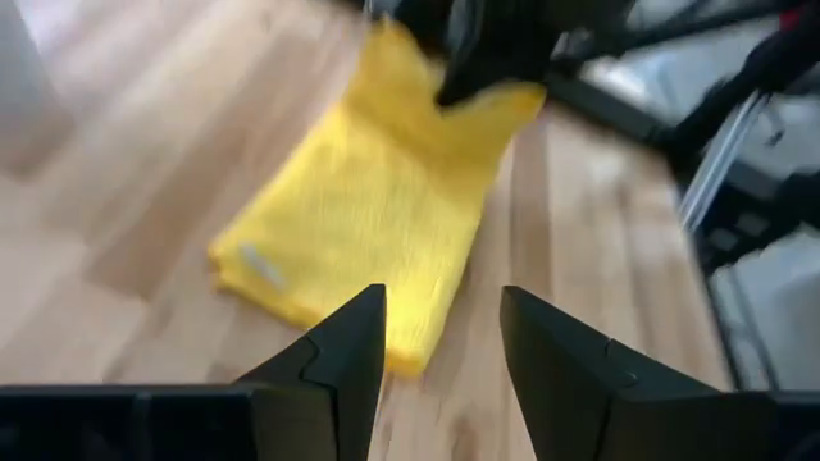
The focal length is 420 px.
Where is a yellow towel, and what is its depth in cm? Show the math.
Pixel: (363, 218)
Opposite edges: (296, 152), (475, 233)
Size in pixels = sqrt((475 - 296)**2 + (233 - 152)**2) = 196 px
True size ~ 15.5 cm
Depth = focal length * true size / size in pixels = 420 * 15.5 / 196 = 33.2 cm
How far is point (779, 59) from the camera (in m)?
0.43
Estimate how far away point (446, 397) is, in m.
0.27
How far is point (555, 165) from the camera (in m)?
0.45
